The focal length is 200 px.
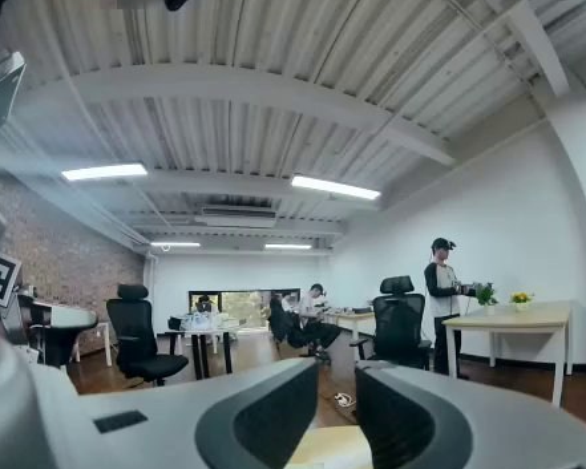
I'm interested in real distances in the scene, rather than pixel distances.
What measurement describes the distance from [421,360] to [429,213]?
2138mm

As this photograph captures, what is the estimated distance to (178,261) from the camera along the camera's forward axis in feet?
16.46

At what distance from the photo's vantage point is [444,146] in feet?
6.62

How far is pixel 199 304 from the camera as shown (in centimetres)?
435.1

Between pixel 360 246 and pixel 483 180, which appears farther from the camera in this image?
pixel 360 246

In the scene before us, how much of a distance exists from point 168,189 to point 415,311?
3565 millimetres

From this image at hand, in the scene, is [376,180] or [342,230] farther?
[342,230]

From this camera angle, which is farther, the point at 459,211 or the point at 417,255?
the point at 417,255

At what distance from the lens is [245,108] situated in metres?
1.99

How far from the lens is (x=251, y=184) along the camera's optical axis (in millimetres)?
3119

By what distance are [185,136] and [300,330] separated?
300.0 centimetres

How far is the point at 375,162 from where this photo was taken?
9.052ft

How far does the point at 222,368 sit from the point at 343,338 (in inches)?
104.27

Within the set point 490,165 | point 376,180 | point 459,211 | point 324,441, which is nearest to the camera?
point 324,441

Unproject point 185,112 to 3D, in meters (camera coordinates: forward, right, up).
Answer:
(1.962, -1.182, 1.302)

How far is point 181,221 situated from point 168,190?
143.4 cm

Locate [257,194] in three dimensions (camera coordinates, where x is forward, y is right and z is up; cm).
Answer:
(318.9, -56.5, 62.3)

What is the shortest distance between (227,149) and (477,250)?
3.36 m

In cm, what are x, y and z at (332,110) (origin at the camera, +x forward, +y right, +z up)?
(167.3, 31.5, 112.9)

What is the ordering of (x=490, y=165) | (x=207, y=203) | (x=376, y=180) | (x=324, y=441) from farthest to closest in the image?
(x=207, y=203) > (x=376, y=180) > (x=490, y=165) > (x=324, y=441)

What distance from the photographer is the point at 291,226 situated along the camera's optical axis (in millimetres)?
4863

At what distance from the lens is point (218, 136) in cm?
236.0

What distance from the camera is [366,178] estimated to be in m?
3.20
